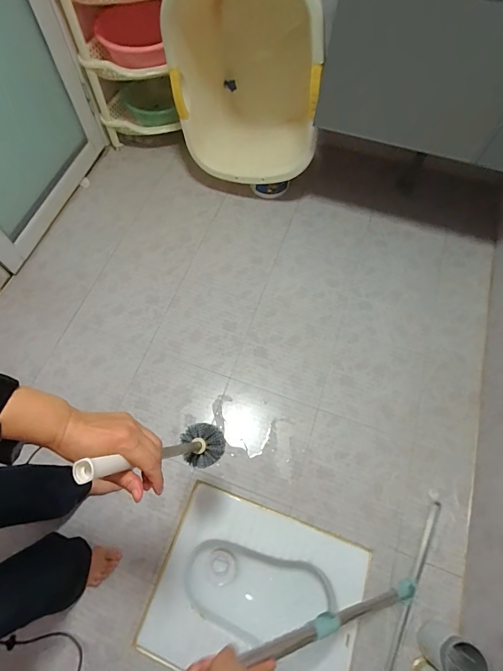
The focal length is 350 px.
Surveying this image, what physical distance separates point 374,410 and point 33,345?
112.5 cm

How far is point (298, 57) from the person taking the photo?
48.87 inches

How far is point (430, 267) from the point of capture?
1365 millimetres

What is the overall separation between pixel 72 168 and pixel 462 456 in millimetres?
1641

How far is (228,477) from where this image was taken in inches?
40.25

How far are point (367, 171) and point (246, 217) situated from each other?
1.662ft

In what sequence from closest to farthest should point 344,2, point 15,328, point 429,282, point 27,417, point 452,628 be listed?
point 27,417 → point 344,2 → point 452,628 → point 15,328 → point 429,282

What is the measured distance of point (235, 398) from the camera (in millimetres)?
1110

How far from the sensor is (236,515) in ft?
3.25

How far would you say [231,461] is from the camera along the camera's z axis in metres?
1.04

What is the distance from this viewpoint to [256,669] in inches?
18.58

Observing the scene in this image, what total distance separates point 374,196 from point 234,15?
2.523 ft

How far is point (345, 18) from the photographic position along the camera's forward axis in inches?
32.07

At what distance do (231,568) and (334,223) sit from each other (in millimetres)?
1255

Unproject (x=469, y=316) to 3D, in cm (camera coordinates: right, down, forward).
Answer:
(75.9, -6.6, 125.6)

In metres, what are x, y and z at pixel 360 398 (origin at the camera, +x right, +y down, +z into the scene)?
(0.345, 0.203, 1.134)

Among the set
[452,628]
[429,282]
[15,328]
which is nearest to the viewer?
[452,628]

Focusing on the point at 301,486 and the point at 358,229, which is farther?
the point at 358,229

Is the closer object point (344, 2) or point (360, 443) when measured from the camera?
point (344, 2)

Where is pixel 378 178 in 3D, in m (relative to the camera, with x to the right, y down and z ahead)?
(0.493, -0.613, 1.388)

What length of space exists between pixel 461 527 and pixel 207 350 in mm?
894

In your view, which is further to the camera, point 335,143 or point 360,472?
point 335,143

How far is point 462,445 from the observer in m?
1.08
